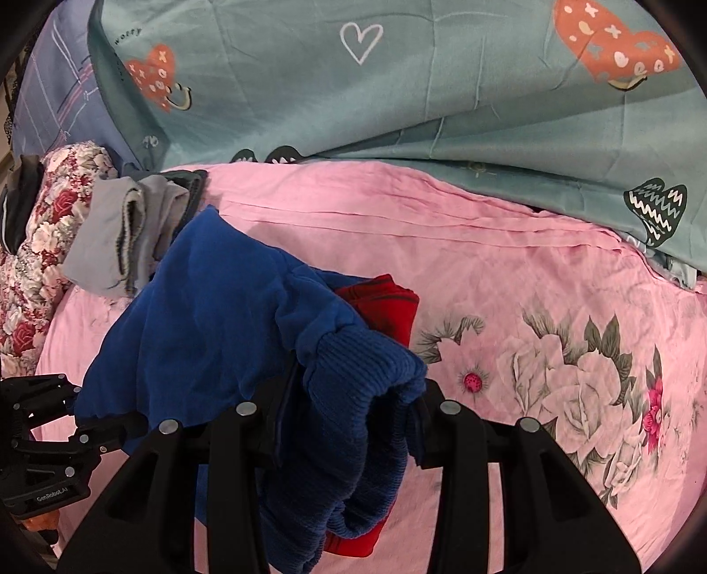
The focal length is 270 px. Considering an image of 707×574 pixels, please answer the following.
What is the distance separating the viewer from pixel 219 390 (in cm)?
11.5

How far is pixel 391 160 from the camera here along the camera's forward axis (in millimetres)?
273

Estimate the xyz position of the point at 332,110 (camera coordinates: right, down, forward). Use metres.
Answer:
(-0.018, -0.198, 0.257)

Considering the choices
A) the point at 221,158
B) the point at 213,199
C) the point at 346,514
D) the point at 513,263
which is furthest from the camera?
the point at 221,158

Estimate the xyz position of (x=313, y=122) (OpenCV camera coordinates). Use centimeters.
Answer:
(-4.2, -19.4, 27.5)

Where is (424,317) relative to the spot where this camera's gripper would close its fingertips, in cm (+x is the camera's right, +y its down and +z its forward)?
(6.0, -1.3, 8.6)

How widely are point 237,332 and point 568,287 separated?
10.99 inches

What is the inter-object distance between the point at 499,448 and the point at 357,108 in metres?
0.300

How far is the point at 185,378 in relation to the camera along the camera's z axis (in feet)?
0.399

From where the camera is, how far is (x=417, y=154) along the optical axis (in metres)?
0.262

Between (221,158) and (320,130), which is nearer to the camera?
(320,130)

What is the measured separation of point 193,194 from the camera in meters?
0.310

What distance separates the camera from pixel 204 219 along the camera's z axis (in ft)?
0.584

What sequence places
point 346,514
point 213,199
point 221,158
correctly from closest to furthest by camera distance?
point 346,514
point 213,199
point 221,158

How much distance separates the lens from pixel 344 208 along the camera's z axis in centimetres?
27.9

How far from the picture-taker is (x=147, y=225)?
22.5cm

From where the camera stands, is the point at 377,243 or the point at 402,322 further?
the point at 377,243

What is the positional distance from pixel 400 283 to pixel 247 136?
30.6 centimetres

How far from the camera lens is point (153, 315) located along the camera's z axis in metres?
0.141

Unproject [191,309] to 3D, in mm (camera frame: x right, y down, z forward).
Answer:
(-90, 12, 138)

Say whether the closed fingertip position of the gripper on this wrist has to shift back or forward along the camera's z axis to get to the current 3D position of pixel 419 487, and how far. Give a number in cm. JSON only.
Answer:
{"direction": "forward", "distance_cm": 2.1}

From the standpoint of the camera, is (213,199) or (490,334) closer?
(490,334)

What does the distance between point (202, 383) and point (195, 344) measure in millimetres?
23

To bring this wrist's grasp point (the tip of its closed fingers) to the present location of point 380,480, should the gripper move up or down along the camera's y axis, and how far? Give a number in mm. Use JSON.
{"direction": "down", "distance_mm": 38}

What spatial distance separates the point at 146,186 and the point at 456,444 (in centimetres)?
32.3

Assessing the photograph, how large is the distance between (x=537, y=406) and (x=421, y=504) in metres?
0.115

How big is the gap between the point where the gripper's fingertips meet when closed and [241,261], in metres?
0.082
